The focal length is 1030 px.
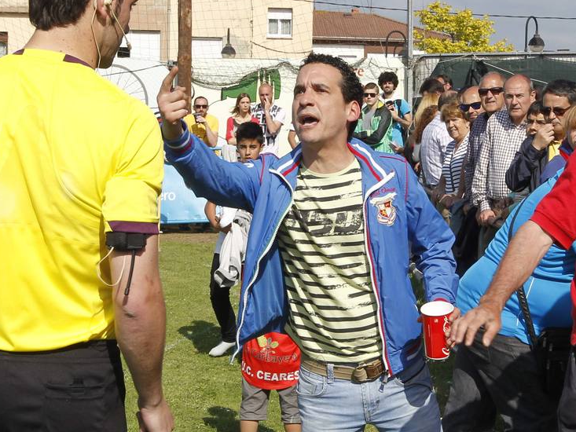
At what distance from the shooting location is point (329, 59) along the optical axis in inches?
161

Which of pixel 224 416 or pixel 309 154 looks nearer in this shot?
pixel 309 154

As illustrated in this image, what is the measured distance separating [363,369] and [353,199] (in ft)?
2.10

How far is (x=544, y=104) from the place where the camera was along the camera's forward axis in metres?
7.19

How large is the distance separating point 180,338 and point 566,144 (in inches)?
195

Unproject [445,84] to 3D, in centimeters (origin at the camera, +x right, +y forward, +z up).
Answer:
(191, 1255, 160)

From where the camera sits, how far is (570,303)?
4.55 meters

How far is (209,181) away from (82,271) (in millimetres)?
984

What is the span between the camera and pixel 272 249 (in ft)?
12.9

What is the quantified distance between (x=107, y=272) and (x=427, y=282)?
1.48m

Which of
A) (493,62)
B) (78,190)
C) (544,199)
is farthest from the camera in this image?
(493,62)

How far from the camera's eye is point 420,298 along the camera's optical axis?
35.0 ft

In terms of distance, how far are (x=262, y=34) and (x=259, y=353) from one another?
4381 cm

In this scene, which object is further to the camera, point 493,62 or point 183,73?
point 493,62

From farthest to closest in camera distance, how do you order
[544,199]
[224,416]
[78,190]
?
[224,416], [544,199], [78,190]

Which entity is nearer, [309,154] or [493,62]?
[309,154]

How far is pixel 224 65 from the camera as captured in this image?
2201 cm

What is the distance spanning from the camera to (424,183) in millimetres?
11055

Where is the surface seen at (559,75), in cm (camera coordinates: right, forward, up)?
(485, 1827, 251)

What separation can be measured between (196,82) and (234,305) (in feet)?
37.8

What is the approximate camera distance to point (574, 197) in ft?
11.4

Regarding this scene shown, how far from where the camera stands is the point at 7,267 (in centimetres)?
288

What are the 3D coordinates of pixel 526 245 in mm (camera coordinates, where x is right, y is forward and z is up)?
(791, 3388, -97)
